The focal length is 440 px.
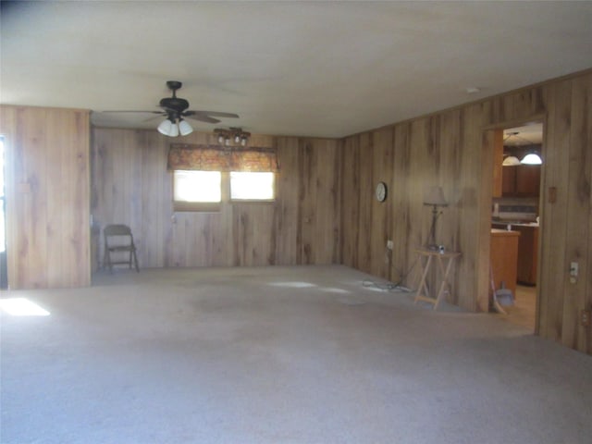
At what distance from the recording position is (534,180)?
8.18m

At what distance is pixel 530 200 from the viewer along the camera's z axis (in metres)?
8.35

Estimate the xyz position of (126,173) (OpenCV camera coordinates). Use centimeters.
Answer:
(-278, -80, 718)

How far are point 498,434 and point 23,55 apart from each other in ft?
13.5

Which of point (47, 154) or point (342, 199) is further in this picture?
point (342, 199)

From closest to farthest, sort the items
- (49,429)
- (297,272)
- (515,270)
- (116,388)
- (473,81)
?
1. (49,429)
2. (116,388)
3. (473,81)
4. (515,270)
5. (297,272)

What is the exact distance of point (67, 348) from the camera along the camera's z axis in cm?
346

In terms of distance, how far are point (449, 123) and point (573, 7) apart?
9.51 feet

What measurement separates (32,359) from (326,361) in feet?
7.13

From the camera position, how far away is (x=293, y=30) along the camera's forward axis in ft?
9.14

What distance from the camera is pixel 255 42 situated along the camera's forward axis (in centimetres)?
299

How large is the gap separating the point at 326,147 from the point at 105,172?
12.6 ft

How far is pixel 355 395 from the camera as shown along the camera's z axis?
2.73 meters

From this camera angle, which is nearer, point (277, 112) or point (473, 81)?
point (473, 81)

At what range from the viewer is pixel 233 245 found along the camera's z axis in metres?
7.73

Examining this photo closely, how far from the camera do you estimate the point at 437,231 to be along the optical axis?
5500 millimetres

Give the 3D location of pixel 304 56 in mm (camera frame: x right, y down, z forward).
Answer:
(66, -1248, 3311)

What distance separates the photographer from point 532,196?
826 centimetres

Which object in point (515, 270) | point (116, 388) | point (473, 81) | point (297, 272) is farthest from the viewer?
point (297, 272)

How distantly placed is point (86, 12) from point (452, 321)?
404 cm

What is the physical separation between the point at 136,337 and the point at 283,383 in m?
1.55

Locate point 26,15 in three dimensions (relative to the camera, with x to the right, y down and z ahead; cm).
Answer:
(-159, -122, 258)

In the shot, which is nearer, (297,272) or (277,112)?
(277,112)
